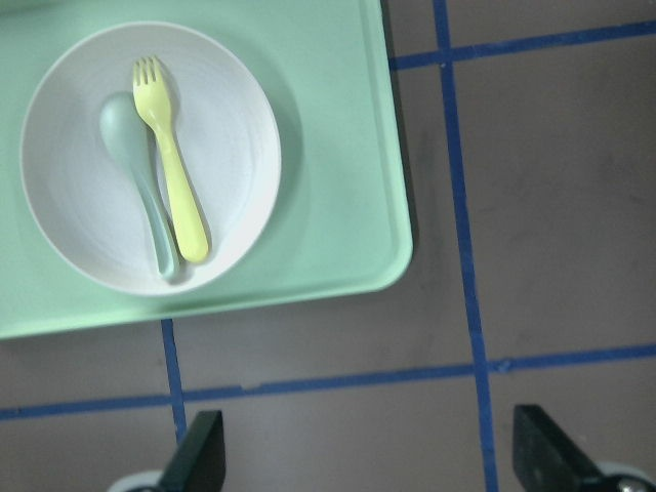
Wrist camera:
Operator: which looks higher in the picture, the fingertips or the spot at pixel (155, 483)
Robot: The fingertips
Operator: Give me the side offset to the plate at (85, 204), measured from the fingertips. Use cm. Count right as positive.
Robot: -20.6
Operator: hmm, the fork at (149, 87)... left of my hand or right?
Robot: left
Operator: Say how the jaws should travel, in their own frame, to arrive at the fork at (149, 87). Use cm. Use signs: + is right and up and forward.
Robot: [-15.0, 15.7, 21.4]
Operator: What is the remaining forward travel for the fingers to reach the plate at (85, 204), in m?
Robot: 0.219
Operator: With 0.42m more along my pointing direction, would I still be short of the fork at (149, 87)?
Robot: No
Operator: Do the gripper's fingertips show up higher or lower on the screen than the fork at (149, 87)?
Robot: Lower
